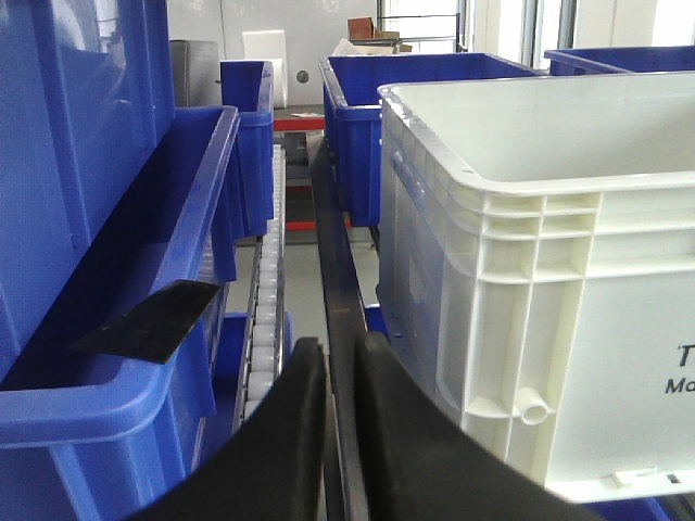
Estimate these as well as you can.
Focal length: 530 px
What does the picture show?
It shows blue and white plastic bins lined up beside rails in what looks like an industrial space.

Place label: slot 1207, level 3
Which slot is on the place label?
Slot 1207

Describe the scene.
Several large plastic containers, most of them blue, stand on both sides of a narrow gap with long rails running away from the camera. A pale one with dark lettering is in the right foreground, and a flat dark piece lies over the rim of a container on the left. A dark, blurry shape rises from the bottom edge close to the camera.

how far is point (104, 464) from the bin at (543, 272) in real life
21.2cm

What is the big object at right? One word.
Bin

